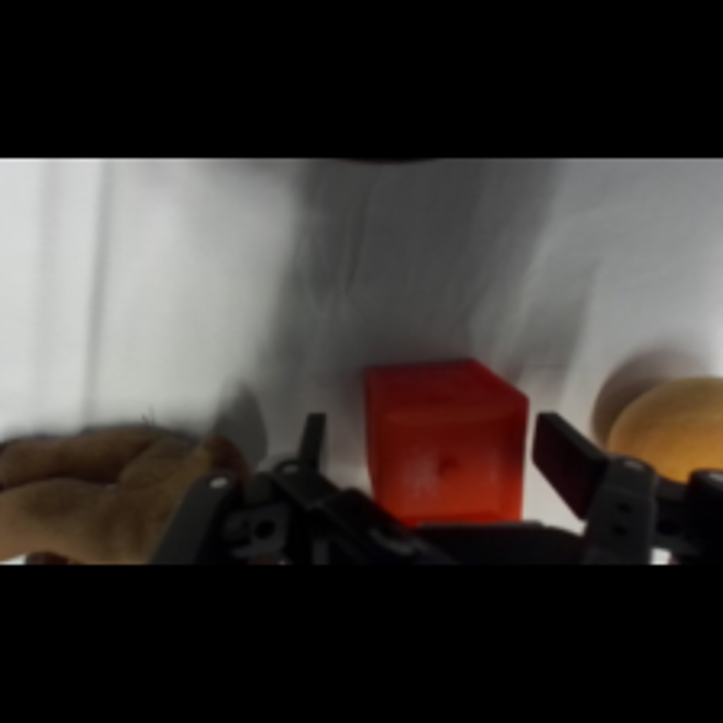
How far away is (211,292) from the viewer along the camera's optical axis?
174 mm

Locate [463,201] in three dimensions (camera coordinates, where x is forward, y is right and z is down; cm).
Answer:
(17.0, 4.4, -7.2)

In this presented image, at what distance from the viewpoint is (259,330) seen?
0.179 m

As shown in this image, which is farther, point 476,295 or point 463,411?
point 476,295

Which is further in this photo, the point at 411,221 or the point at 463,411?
the point at 411,221

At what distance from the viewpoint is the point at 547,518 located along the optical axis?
214 mm

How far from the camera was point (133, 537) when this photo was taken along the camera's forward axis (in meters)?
0.152

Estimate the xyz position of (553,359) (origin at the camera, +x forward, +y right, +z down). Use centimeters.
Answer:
(19.1, 9.3, -0.3)

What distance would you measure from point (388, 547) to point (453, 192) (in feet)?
0.488

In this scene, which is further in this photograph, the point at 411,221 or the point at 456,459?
the point at 411,221

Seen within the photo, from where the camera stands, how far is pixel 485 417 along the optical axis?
0.141 m

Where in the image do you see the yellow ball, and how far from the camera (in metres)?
[669,424], 0.163 metres

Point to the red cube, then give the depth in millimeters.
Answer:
(447, 440), 142 millimeters

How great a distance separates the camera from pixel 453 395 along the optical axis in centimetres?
15.0

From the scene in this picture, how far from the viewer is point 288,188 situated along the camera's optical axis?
16.5cm

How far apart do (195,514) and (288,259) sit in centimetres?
11.6

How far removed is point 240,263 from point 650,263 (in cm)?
18.8

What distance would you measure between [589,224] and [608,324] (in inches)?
1.91

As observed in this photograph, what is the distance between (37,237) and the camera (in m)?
0.164
